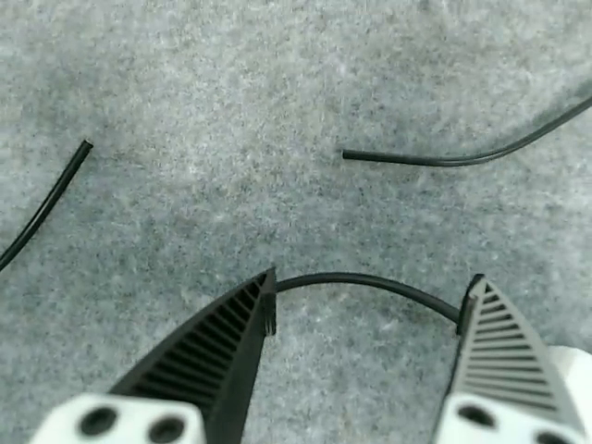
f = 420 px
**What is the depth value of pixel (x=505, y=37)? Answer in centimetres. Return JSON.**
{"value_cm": 18.3}

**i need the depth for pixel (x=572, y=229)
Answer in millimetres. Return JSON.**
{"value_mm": 165}

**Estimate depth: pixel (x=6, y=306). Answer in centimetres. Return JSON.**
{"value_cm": 17.8}

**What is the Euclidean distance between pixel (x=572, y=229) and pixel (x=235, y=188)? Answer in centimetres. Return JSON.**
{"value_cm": 13.7}

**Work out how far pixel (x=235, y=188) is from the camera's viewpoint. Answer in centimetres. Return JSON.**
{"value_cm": 18.0}

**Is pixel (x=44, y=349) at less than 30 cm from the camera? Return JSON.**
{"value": true}

